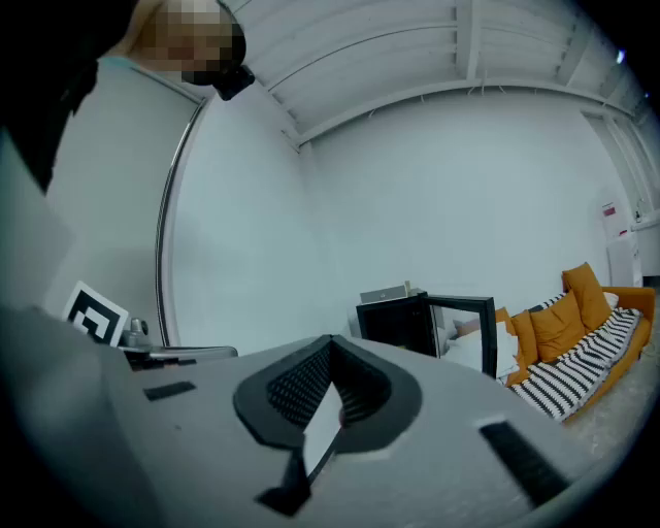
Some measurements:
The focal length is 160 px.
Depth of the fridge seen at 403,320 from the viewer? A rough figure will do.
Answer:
From the lens, the fridge seen at 403,320 is about 80cm away.
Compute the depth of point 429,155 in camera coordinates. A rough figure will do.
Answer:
The range from the camera to point 429,155 is 105cm.
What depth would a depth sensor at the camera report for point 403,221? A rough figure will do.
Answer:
The z-distance from the camera to point 403,221 is 110cm.
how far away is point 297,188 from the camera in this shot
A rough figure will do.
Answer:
Point 297,188 sits 132cm from the camera.
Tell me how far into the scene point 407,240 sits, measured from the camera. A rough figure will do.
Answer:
The depth of point 407,240 is 107cm.
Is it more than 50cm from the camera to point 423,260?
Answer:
Yes
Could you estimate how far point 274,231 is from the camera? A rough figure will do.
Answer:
Point 274,231 is at a depth of 91cm.
